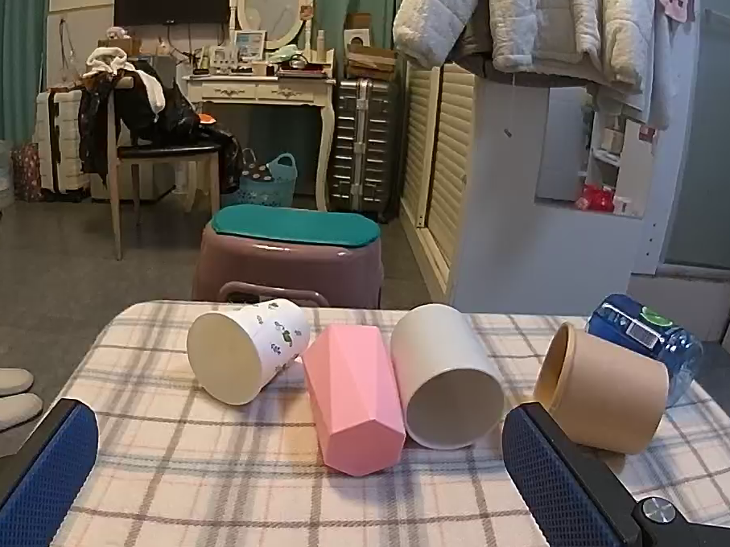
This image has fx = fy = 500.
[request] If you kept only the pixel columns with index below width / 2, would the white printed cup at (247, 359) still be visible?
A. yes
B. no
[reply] A.
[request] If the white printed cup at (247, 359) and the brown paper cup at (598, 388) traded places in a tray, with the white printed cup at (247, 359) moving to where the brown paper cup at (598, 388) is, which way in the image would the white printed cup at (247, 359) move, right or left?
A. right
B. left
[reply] A.
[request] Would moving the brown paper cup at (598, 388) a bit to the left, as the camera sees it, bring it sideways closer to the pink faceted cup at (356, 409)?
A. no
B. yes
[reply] B.
